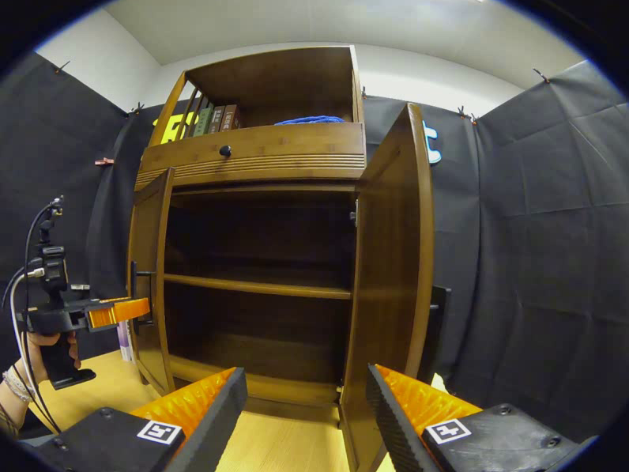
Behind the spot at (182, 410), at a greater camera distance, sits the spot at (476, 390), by 0.668 m.
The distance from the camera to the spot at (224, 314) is 0.845 m.
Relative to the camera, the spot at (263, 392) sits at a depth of 0.462 m.
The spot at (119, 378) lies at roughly 0.471 m from the camera.
